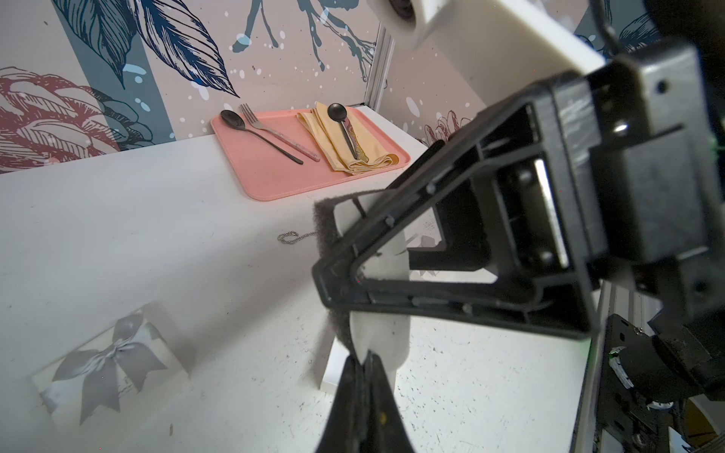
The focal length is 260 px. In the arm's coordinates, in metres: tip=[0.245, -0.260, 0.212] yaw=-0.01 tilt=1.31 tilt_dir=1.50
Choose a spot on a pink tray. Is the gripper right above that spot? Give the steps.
Pink tray: at (273, 178)
Where the gripper would land: below the picture
Gap right in the picture ≈ -0.122 m
Gap up in the picture ≈ 0.359 m
Picture right, in the arm's axes = (cos(yaw), sin(yaw)) = (cos(-0.01), sin(-0.01)) = (1.000, -0.010)
Picture up, in the arm's axes = (-sin(yaw), cos(yaw)) = (0.010, 1.000)
Move = gap right × picture right + gap up × picture up = -0.122 × (1.000, -0.010) + 0.359 × (0.010, 1.000) = (-0.118, 0.360) m
Goal = tip + move = (0.245, -0.260) + (-0.118, 0.360) = (0.127, 0.100) m
Distance to move = √((-0.118)² + 0.360²) = 0.379 m
Lined up (within 0.02 m)? 0.379 ≥ 0.02, so no
